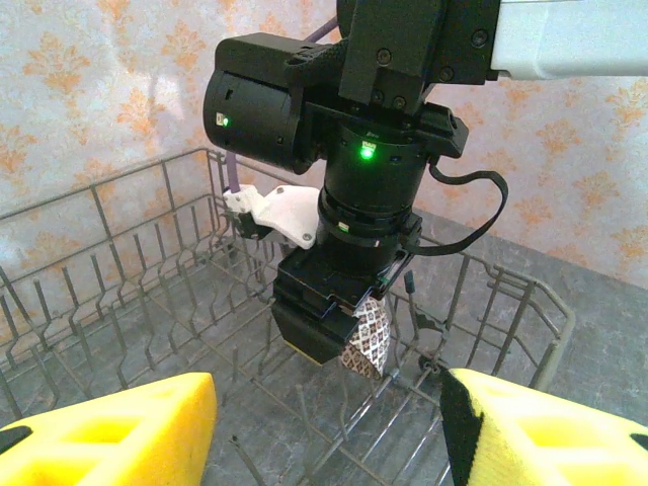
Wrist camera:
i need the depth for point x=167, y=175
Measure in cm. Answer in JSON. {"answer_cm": 51.5}
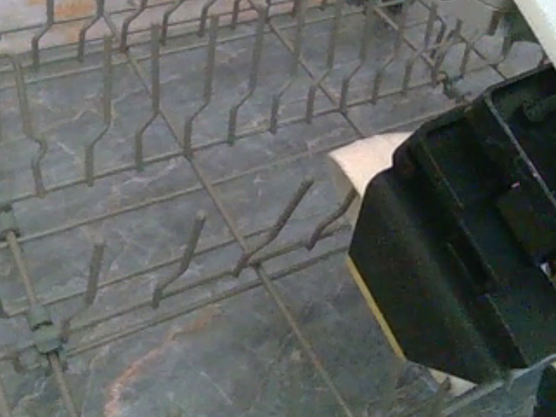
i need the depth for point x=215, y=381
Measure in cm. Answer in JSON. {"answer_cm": 34.4}
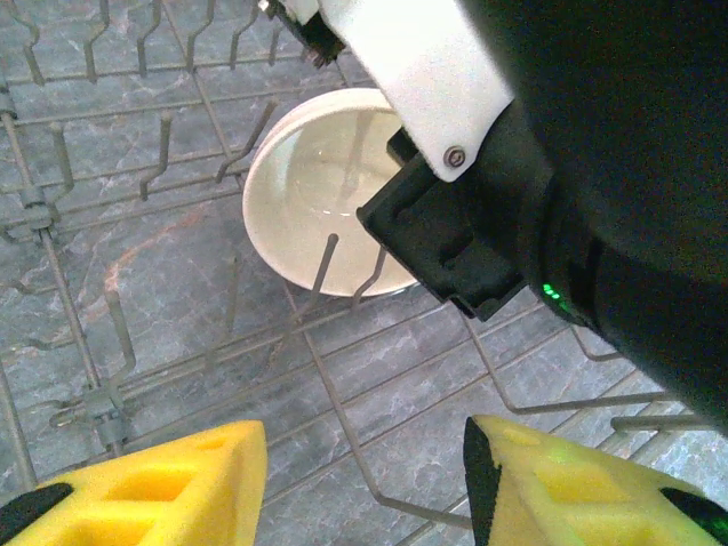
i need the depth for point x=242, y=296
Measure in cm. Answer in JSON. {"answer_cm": 29.1}
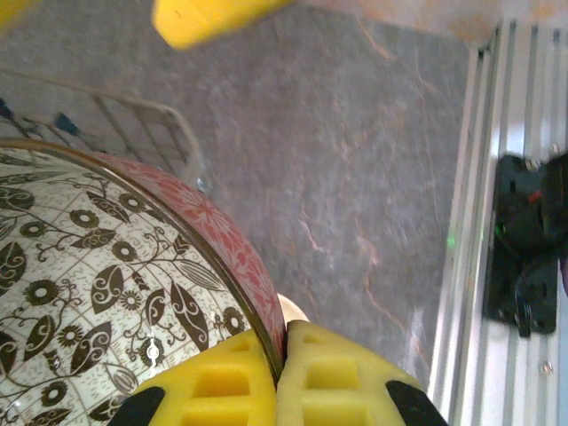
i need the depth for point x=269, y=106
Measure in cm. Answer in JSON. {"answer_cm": 43.4}
